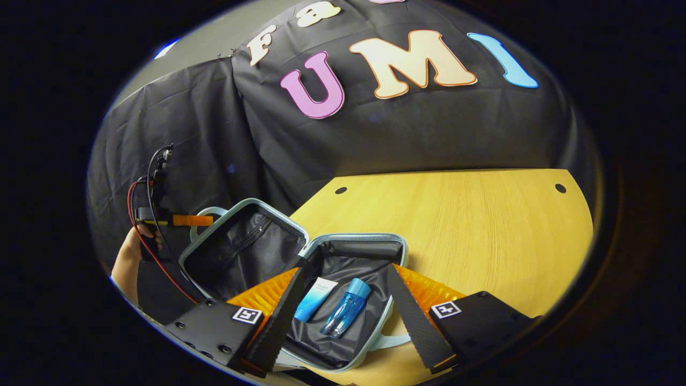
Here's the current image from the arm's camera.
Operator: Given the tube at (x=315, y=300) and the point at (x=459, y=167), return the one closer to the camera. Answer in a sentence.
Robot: Measured from the camera, the closer of the tube at (x=315, y=300) and the point at (x=459, y=167) is the tube at (x=315, y=300).
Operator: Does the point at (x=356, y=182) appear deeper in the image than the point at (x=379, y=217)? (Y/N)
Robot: Y.
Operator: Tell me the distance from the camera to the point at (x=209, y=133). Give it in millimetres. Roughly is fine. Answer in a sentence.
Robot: The range from the camera to the point at (x=209, y=133) is 687mm.
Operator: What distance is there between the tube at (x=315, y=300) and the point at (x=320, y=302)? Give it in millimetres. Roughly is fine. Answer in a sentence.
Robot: Between the tube at (x=315, y=300) and the point at (x=320, y=302), the distance is 13mm.
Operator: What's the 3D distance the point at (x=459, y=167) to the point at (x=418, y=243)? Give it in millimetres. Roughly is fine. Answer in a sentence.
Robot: A straight line from the point at (x=459, y=167) to the point at (x=418, y=243) would be 420mm long.
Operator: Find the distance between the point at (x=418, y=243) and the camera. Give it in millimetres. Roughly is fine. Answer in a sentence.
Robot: In this image, the depth of the point at (x=418, y=243) is roughly 393mm.
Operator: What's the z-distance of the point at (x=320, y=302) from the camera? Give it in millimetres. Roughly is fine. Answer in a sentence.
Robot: The range from the camera to the point at (x=320, y=302) is 326mm.
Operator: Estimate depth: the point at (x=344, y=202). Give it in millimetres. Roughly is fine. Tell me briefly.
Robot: The point at (x=344, y=202) appears at a camera distance of 689mm.
